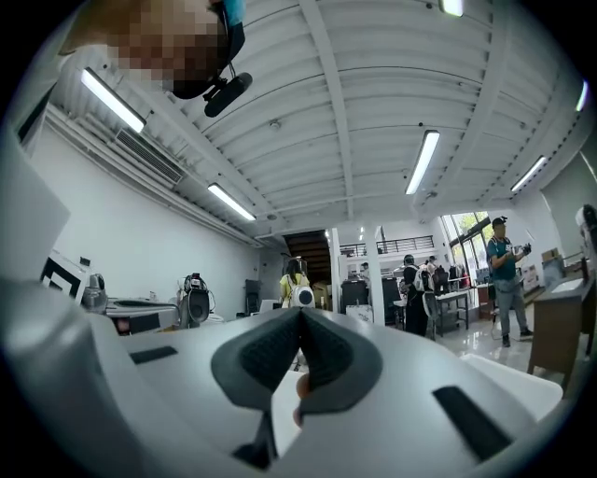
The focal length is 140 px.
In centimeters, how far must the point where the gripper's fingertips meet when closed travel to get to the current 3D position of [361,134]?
212.1

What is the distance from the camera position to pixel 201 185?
7.476 feet

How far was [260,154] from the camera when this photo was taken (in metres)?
1.816

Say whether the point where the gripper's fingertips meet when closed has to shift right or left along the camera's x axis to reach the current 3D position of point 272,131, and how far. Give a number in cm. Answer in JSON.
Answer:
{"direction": "left", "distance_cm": 36.0}

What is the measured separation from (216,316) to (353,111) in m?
4.227

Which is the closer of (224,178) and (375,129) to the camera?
(375,129)

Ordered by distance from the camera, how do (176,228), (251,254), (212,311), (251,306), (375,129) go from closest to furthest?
1. (375,129)
2. (176,228)
3. (212,311)
4. (251,306)
5. (251,254)

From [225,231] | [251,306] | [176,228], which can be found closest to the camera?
[176,228]

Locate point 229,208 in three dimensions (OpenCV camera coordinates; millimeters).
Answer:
(-1716, -722, 3093)

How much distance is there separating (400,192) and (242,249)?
4453 mm

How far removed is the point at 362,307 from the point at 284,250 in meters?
3.602

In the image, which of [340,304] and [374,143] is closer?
[374,143]

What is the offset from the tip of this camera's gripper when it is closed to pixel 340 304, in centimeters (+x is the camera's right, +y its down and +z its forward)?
(90.4, 150.8, 299.8)

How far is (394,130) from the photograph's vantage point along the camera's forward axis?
1.350 m

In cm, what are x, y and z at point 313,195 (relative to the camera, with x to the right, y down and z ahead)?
(23.7, -87.9, 277.0)

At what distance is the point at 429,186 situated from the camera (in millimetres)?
2219

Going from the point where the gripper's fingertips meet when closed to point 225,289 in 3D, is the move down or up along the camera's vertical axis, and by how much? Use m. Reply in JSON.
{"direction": "down", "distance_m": 1.322}

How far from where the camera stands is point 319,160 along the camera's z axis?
76.45 inches

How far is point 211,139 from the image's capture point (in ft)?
4.846

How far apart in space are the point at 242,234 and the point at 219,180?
1.755 m

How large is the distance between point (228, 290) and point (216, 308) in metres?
0.577

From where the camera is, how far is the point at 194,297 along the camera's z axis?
1.698m

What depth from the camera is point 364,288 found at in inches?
118.67

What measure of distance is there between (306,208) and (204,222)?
241.4 cm

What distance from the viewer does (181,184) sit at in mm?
2170

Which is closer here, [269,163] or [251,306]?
[269,163]

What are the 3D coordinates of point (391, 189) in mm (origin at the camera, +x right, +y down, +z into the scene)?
(1781, -1000, 2456)
